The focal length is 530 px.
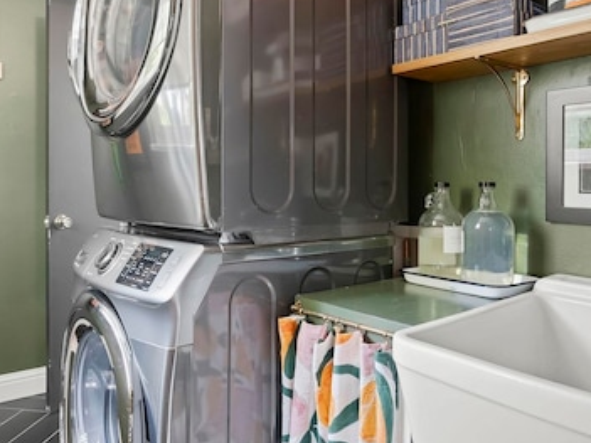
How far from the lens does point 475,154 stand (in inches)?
66.5

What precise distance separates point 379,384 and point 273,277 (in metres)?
0.42

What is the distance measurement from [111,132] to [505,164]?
3.88 feet

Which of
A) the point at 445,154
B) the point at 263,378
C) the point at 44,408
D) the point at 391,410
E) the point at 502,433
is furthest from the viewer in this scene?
the point at 44,408

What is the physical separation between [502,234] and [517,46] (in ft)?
1.69

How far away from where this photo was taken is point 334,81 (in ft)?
5.08

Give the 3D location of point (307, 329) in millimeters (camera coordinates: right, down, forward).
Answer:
(29, 263, 1341)

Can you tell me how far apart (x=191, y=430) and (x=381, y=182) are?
2.99 ft

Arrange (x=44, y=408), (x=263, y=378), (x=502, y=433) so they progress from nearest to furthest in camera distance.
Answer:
(x=502, y=433) → (x=263, y=378) → (x=44, y=408)

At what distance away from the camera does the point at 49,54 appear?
2.85 m

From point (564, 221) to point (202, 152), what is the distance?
99 cm

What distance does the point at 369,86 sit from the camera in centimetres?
165

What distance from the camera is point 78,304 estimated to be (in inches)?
63.5

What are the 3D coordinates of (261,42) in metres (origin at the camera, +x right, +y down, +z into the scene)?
(-0.09, -0.47, 1.38)

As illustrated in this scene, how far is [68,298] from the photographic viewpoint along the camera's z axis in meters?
2.97

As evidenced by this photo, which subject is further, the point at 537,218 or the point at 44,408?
the point at 44,408

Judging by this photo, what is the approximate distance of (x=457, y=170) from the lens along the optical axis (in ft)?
5.71

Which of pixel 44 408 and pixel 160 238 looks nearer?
pixel 160 238

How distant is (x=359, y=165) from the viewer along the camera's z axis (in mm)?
1649

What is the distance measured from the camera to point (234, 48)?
1325mm

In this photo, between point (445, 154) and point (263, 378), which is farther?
point (445, 154)

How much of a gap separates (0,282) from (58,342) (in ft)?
1.97

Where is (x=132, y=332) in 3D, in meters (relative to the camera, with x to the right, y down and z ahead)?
(-0.41, 0.28, 1.36)
